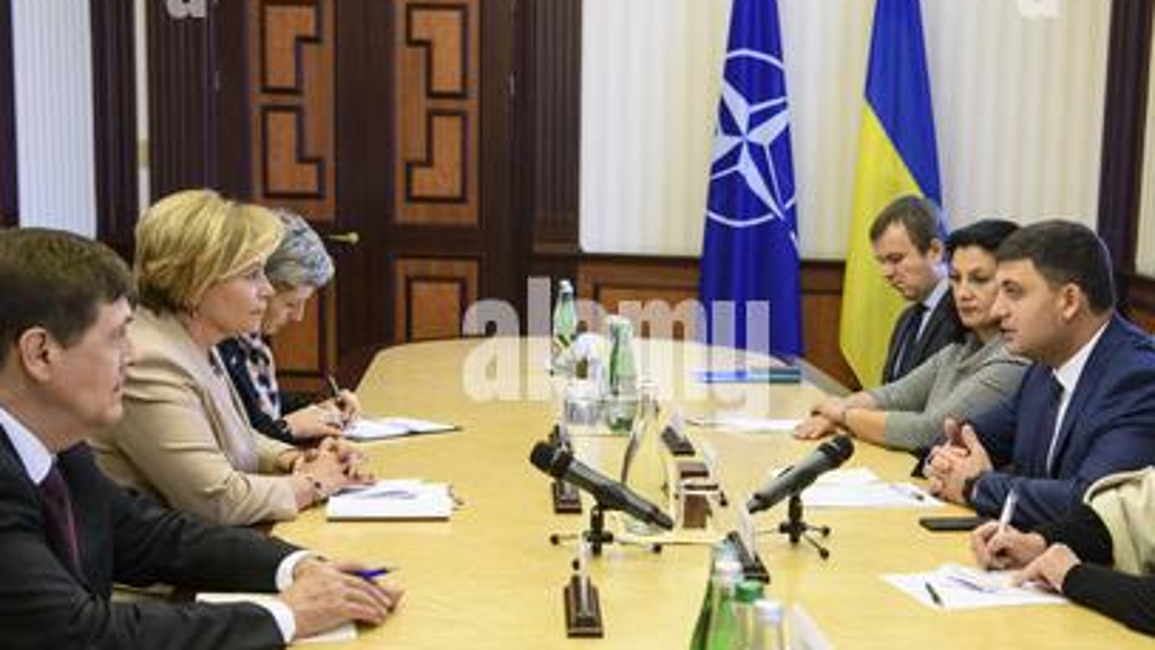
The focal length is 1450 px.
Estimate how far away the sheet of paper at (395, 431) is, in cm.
369.3
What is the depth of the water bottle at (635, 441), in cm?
272.7
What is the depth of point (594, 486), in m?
2.466
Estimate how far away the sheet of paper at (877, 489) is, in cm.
307.7
